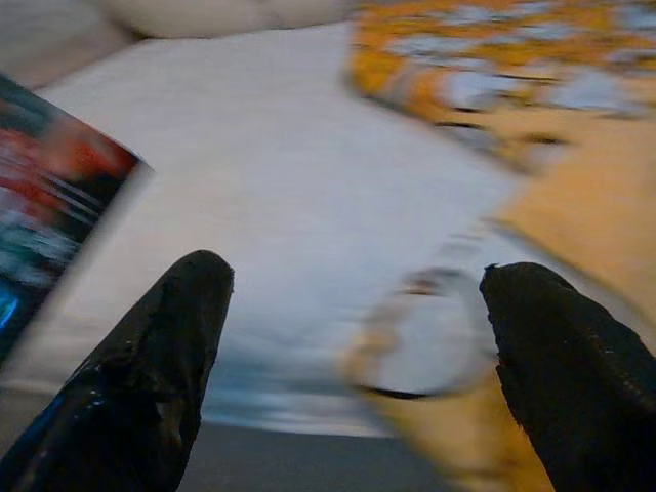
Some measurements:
lens-to-spot at (169, 427) distance (millimetres) = 66
the spot at (169, 427) to the spot at (321, 243) dist (millimetres) = 358
est. distance the spot at (541, 135) to the spot at (213, 320) (millimetres) = 453
farther one between the spot at (573, 388) and the spot at (541, 135) = spot at (541, 135)
the spot at (319, 299) → the spot at (563, 25) length (millimetres) = 911
distance camera to the spot at (563, 25) (millimetres) = 905
range to the spot at (321, 243) (millimetres) = 422
